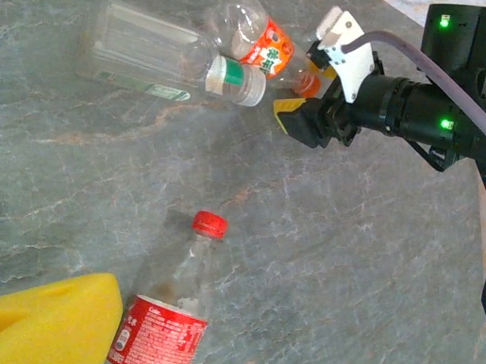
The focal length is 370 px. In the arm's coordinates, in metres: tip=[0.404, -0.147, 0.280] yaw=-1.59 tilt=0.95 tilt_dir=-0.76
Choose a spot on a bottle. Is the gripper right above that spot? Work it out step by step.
Bottle: pixel (133, 50)
Spot straight below the gripper: (72, 240)
Offset right in the image ≈ 0.019 m
Offset up in the image ≈ 0.145 m
Image right, in the arm's axes = (cos(yaw), sin(yaw)) = (cos(-1.59), sin(-1.59)) = (-0.019, -1.000)
Image up, in the arm's axes = (-sin(yaw), cos(yaw)) = (1.000, -0.019)
Move = offset right · image right + offset up · image up = 0.019 · (-0.019, -1.000) + 0.145 · (1.000, -0.019) = (0.145, -0.022) m
Goal = tip + move = (0.404, -0.147) + (0.145, -0.022) = (0.549, -0.169) m
Length of the move = √(0.145² + (-0.022)²) = 0.147 m
Lined up (within 0.02 m)? 0.147 ≥ 0.02, so no
